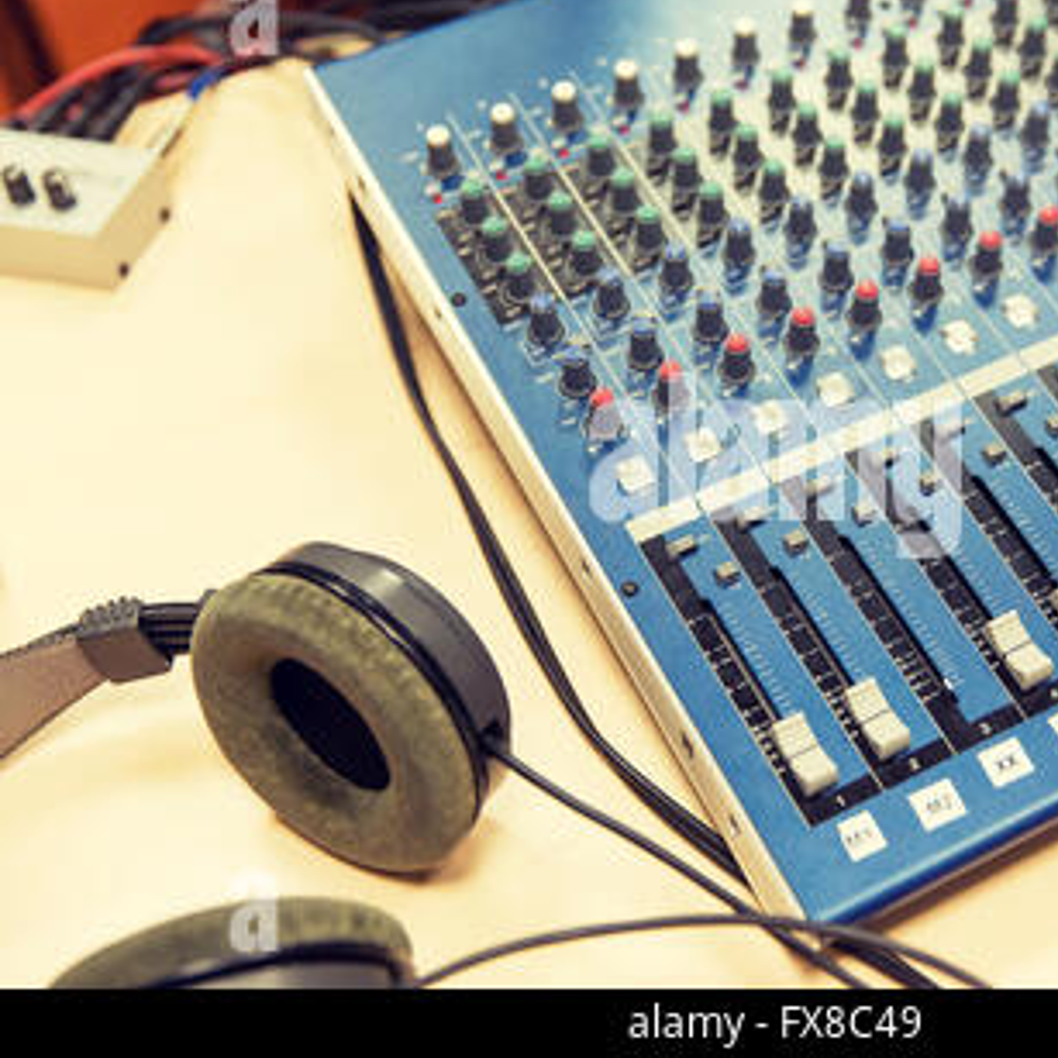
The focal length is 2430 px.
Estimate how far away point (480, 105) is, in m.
0.939
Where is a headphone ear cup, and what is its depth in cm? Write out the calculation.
Location: (253, 945)
Edge pixels: (56, 980), (404, 932)
Span in the image = √((404 - 56)² + (980 - 932)²) = 351 px
Actual span ≈ 10.0 cm
Depth = focal length × actual span / span in the image = 2430 × 10.0 / 351 = 69.2 cm
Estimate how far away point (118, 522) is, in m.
0.891
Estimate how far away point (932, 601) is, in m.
0.828
